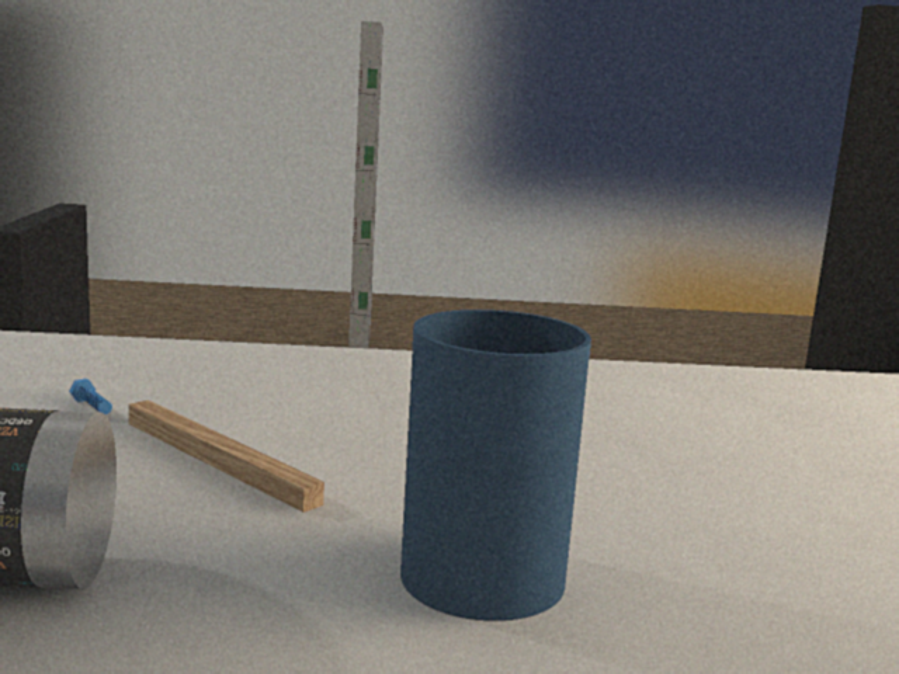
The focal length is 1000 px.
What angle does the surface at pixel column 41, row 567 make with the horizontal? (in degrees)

66

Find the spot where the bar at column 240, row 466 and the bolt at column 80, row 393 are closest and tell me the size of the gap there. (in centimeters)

1.5

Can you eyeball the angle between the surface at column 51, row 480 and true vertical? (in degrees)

35

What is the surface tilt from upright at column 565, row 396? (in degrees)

0

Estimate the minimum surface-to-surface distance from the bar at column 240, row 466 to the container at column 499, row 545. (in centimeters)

6.0

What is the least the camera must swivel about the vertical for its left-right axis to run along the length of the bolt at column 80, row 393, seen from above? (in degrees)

51

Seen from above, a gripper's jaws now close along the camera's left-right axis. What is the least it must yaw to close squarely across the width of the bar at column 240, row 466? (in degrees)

49

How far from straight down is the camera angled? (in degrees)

75

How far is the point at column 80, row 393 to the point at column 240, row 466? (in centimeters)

14.4

